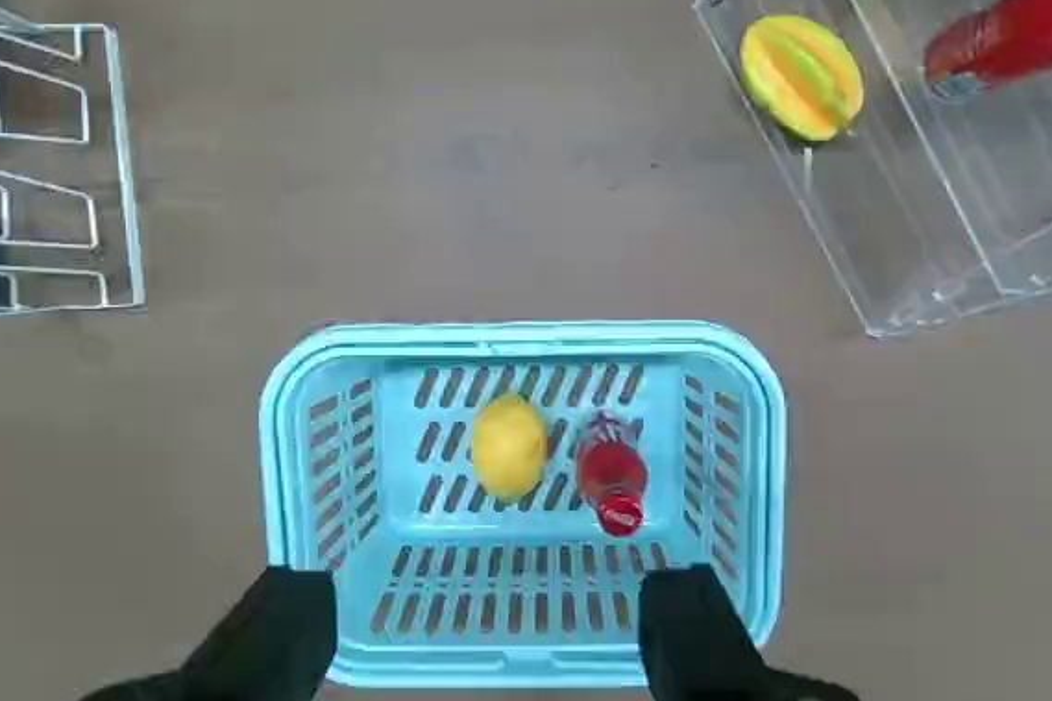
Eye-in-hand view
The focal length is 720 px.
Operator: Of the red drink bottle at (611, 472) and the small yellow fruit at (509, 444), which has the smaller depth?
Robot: The red drink bottle
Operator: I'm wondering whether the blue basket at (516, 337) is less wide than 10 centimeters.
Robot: No
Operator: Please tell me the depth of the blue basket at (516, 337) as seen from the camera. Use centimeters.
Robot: 43.2 centimeters
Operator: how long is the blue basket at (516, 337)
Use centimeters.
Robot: 32.4 centimeters
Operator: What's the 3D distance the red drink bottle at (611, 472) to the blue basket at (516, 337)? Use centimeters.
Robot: 11.5 centimeters
